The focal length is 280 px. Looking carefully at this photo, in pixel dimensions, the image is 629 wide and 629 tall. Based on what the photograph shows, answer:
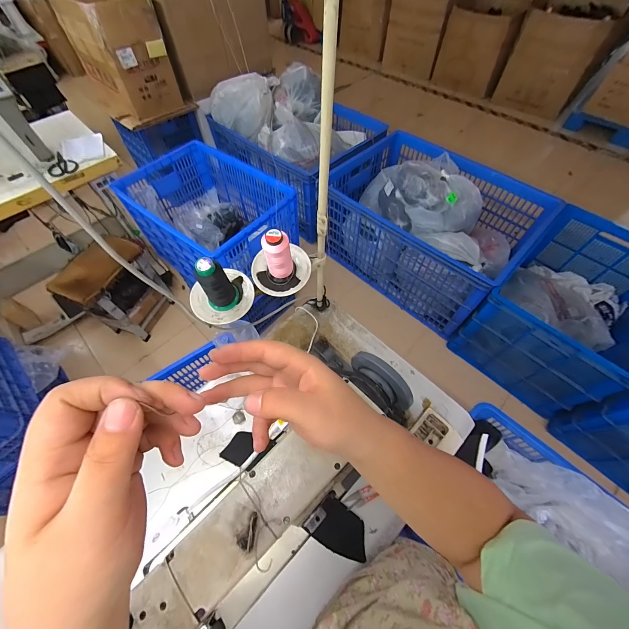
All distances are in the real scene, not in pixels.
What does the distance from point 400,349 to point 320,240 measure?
1.319 metres

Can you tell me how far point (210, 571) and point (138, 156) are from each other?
97.00 inches

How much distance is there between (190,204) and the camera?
147.4 centimetres

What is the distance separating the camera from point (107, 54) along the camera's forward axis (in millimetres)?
1408

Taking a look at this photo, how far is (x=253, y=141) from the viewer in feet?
6.116

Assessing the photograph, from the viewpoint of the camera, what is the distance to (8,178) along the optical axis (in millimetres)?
1083

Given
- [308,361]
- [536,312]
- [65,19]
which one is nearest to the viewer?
[308,361]

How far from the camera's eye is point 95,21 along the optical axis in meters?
1.321

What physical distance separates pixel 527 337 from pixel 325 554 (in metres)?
1.133

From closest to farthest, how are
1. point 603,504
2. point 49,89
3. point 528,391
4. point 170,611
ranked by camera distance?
point 170,611, point 603,504, point 528,391, point 49,89

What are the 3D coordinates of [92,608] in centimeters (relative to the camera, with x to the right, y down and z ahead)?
(-9.9, 13.2, 12.6)

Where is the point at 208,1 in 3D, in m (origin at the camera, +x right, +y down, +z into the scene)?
(-0.569, -1.676, 1.504)

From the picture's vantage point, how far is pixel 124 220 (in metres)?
1.433

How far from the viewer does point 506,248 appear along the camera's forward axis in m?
1.576

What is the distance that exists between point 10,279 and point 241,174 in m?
1.410

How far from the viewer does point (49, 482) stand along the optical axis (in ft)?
0.418

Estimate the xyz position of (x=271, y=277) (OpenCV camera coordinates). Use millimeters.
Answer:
(-92, -78, 599)

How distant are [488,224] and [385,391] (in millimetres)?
1608

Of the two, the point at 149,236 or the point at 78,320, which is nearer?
the point at 149,236

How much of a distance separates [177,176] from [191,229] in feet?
0.828

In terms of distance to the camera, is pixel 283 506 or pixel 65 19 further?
pixel 65 19

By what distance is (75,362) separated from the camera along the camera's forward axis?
1503 mm

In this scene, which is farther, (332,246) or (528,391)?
(332,246)
